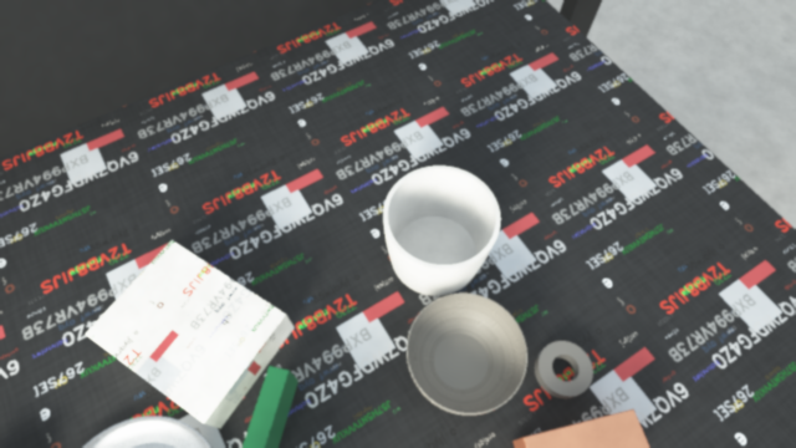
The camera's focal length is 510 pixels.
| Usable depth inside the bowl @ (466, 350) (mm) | 55 |
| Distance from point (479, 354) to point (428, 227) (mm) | 184 |
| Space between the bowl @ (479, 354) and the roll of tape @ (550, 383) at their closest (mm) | 30 |
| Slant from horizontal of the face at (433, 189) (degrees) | 86 |
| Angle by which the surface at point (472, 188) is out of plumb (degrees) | 3 |
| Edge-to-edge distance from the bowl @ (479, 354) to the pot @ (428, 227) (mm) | 14 |
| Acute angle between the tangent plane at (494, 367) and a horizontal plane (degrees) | 33 |
